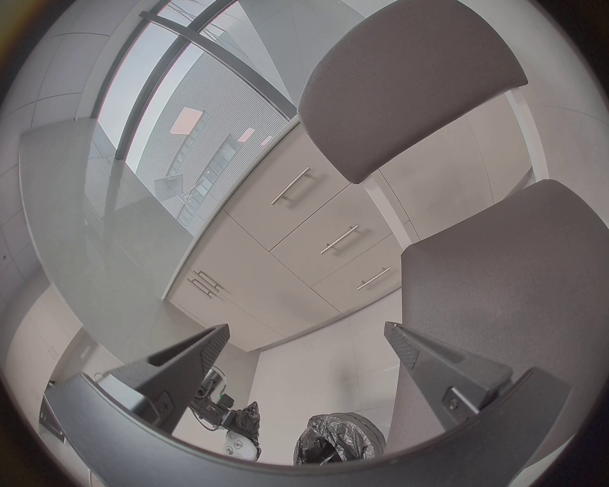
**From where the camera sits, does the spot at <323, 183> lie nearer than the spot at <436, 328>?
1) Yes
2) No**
2

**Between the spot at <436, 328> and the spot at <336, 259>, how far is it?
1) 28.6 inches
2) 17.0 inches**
2

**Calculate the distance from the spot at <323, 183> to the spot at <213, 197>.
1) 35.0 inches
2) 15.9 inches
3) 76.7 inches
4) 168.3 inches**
1

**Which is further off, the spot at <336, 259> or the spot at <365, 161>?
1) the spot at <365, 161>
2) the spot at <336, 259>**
2

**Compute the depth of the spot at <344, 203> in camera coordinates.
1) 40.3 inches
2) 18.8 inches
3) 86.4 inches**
2

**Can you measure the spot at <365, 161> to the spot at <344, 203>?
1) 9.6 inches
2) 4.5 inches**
1

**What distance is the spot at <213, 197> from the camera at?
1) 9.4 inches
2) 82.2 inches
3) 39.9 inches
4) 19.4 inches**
3

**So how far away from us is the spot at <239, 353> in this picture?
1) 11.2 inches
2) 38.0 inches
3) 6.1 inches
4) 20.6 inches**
2

